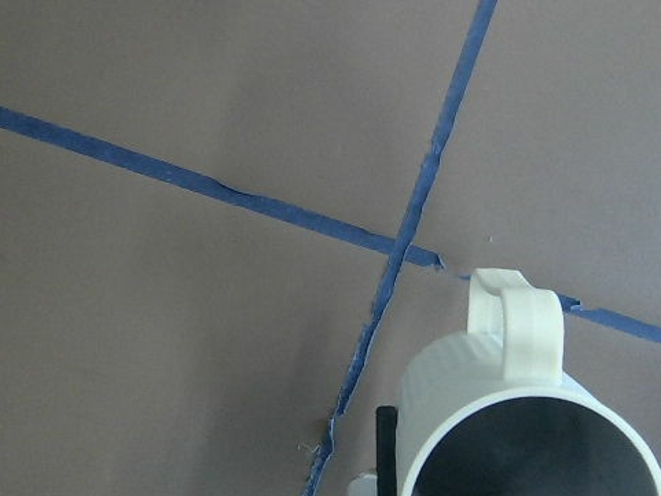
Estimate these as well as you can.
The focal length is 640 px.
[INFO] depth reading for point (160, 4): 0.315 m
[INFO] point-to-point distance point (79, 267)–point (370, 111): 0.174 m
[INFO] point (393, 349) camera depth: 0.376 m
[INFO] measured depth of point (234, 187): 0.339 m
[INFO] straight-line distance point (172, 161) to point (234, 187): 0.035 m
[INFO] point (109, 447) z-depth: 0.350 m
